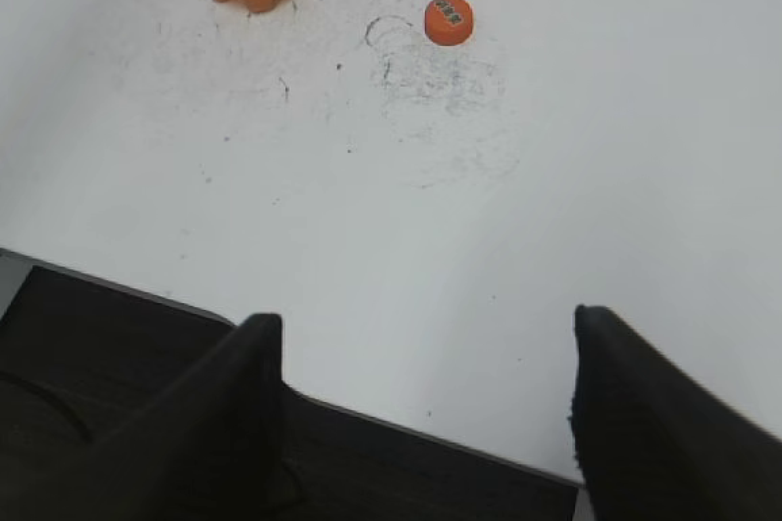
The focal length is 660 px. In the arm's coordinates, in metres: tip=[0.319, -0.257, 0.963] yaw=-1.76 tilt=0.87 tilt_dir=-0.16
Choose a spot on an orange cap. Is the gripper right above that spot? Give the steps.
Orange cap: at (449, 20)
Going straight down, the gripper lands at: (447, 519)
Offset right in the image ≈ 0.011 m
Offset up in the image ≈ 0.246 m
Image right, in the arm's axes = (cos(yaw), sin(yaw)) = (cos(-1.76), sin(-1.76)) = (-0.188, -0.982)
Image up, in the arm's axes = (-sin(yaw), cos(yaw)) = (0.982, -0.188)
Move = offset right · image right + offset up · image up = 0.011 · (-0.188, -0.982) + 0.246 · (0.982, -0.188) = (0.240, -0.057) m
New position = tip + move = (0.319, -0.257) + (0.240, -0.057) = (0.559, -0.314) m
Distance to move = √(0.240² + (-0.057)²) = 0.247 m
Lined up (within 0.02 m)? 0.247 ≥ 0.02, so no
